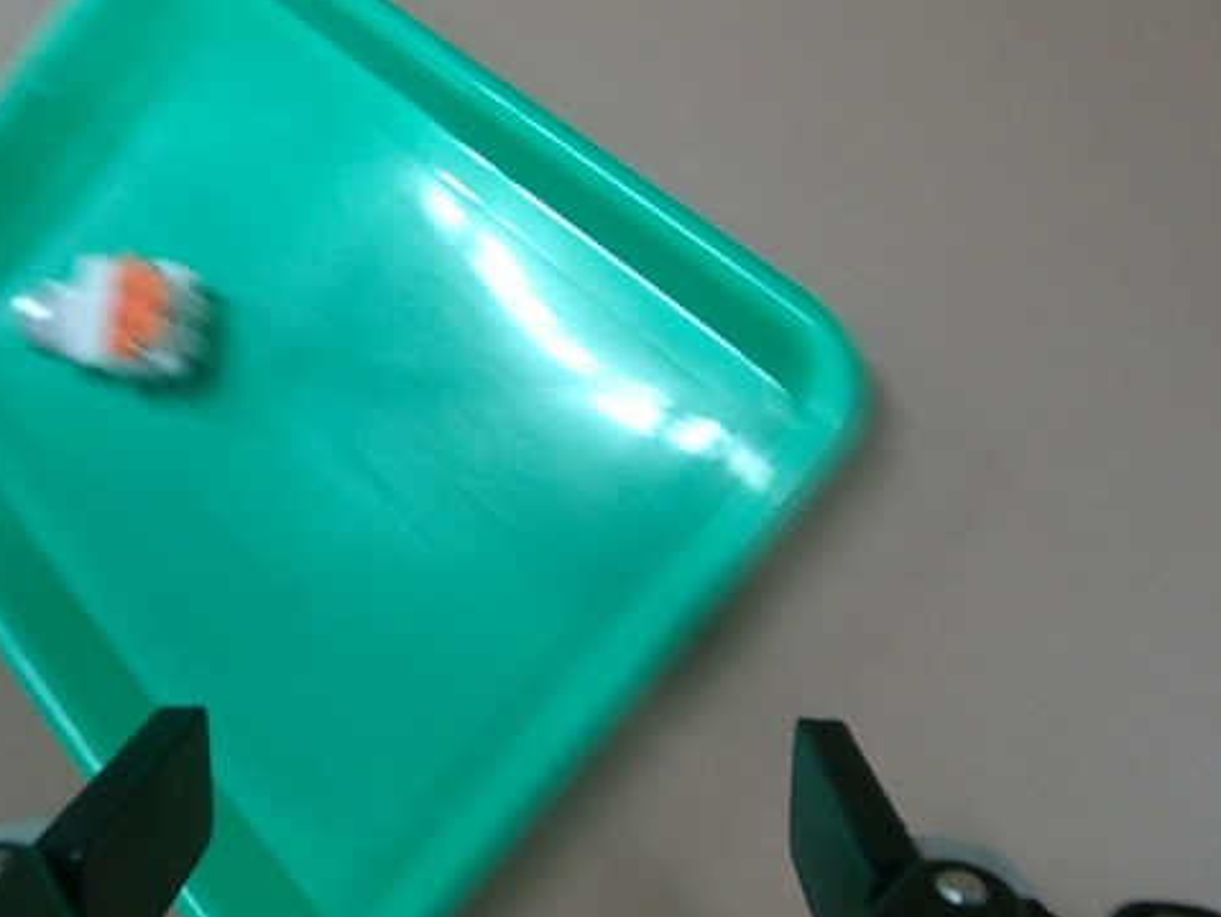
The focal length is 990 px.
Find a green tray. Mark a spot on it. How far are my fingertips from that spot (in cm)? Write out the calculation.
Where the fingertips would meet: at (502, 773), depth ≈ 16.4 cm
Green tray: at (762, 302), depth ≈ 27.4 cm
Forward = object depth − fingertip depth = 27.4 − 16.4 = 11.0 cm
Right of the fingertips ≈ 6.5 cm
Down from the fingertips ≈ -8.9 cm
Total distance = √(forward² + right² + down²) = √(11.0² + 6.5² + (-8.9)²) = 15.6 cm
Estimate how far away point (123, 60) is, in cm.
39.7
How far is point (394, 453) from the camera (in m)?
0.324
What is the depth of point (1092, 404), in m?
0.262
